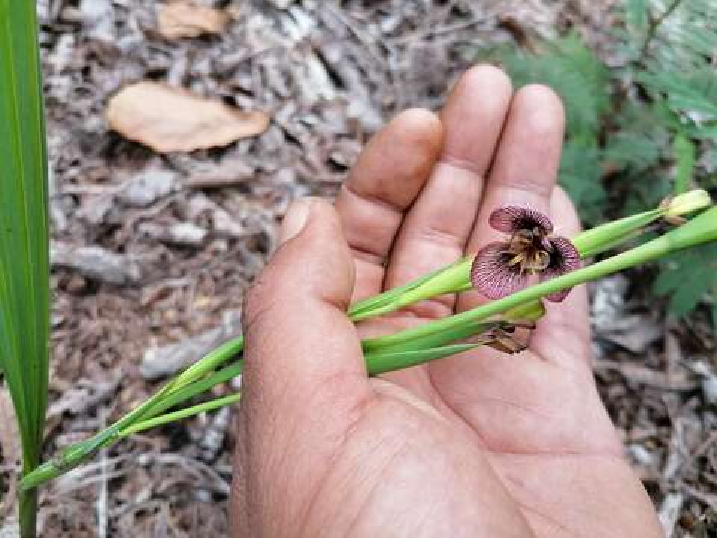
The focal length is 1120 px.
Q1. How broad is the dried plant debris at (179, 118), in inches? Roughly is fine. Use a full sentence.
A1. The breadth of the dried plant debris at (179, 118) is about 1 inch.

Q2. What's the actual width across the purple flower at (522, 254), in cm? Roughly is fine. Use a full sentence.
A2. The breadth of the purple flower at (522, 254) is about 3 centimeters.

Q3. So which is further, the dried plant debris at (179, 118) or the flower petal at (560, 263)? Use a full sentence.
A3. Out of the dried plant debris at (179, 118) and the flower petal at (560, 263), the one further from the camera is the dried plant debris.

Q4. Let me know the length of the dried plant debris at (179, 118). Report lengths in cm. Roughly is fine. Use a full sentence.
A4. The physical length of the dried plant debris at (179, 118) comes to roughly 8 centimeters.

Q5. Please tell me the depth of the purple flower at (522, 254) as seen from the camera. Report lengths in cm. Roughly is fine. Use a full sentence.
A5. The range from the camera to the purple flower at (522, 254) is 36 centimeters.

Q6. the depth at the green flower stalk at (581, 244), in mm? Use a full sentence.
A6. From where the picture was taken, the green flower stalk at (581, 244) is about 343 millimeters away.

